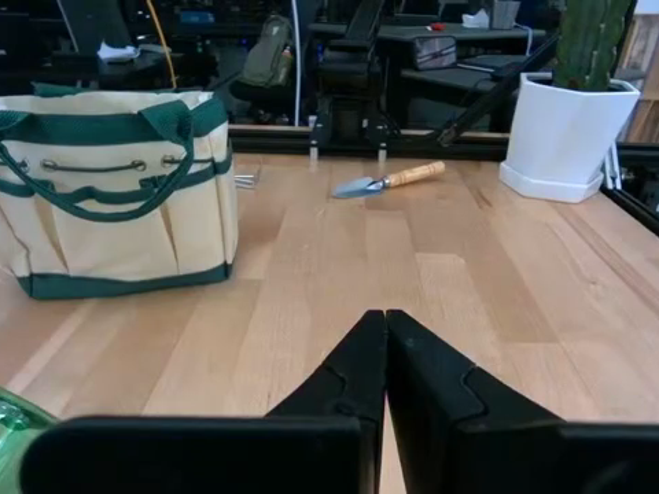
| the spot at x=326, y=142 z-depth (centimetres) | 72 |
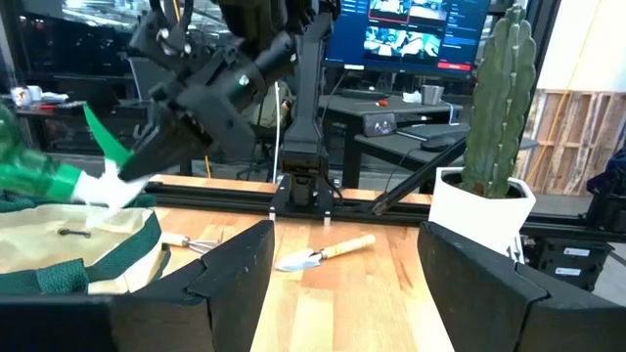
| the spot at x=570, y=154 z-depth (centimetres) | 349 |
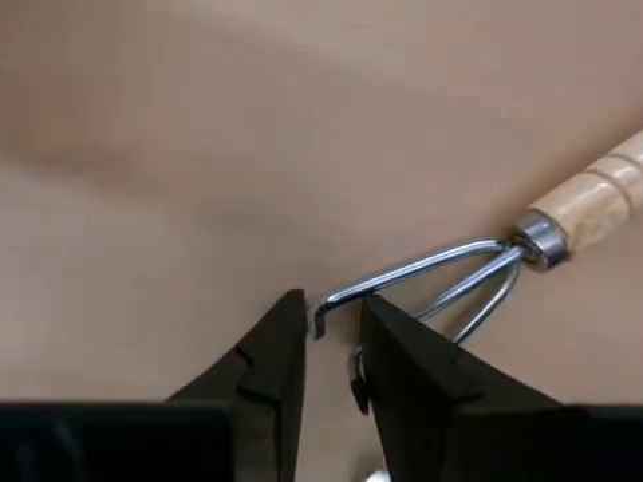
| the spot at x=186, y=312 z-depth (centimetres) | 10 |
